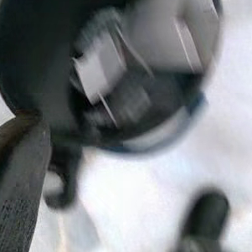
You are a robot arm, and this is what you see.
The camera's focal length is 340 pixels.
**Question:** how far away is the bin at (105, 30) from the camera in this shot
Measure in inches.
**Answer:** It's roughly 24.7 in from the lens.

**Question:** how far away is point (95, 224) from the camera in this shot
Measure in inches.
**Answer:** It's roughly 27.6 in from the lens.

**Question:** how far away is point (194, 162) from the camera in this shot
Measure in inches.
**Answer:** It's roughly 25.8 in from the lens.

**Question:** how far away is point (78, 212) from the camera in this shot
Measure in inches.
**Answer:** It's roughly 27.9 in from the lens.

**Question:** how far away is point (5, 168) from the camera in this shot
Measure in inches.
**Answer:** It's roughly 2.7 in from the lens.

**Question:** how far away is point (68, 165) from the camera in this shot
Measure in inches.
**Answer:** It's roughly 23.8 in from the lens.

